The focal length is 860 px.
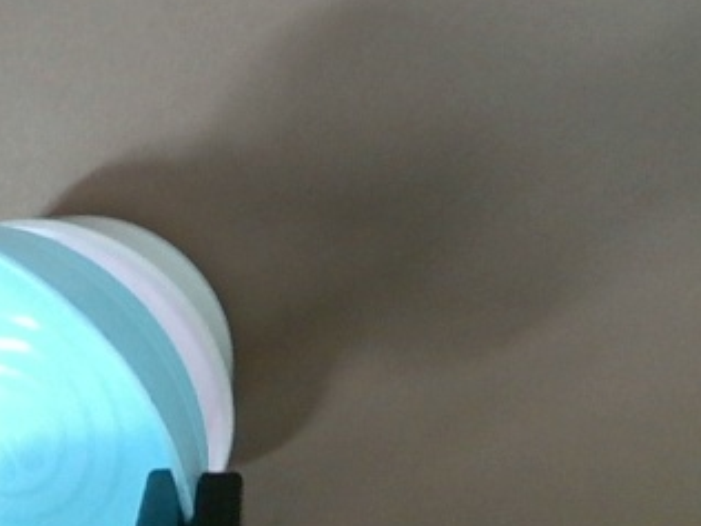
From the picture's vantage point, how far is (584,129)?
267 millimetres

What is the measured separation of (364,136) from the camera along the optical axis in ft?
0.90

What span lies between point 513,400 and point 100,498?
146 mm

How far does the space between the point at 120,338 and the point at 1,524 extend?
0.280ft

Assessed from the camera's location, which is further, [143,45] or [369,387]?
[369,387]

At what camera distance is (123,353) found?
145mm

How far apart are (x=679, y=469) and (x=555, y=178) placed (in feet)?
0.34

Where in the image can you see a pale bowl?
(169,302)

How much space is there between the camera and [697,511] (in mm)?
300

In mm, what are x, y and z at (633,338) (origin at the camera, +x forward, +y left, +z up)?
(285, -88, -23)

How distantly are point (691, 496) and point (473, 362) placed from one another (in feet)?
0.27

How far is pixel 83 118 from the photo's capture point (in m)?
0.28

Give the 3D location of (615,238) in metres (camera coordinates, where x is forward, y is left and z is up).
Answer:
(0.276, -0.081, 0.008)

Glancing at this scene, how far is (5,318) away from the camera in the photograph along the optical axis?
0.627 ft

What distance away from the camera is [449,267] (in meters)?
0.28

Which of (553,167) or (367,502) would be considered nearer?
(553,167)

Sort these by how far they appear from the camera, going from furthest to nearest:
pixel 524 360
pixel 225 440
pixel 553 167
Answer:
pixel 524 360 → pixel 553 167 → pixel 225 440

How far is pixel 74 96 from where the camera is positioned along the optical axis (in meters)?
0.28
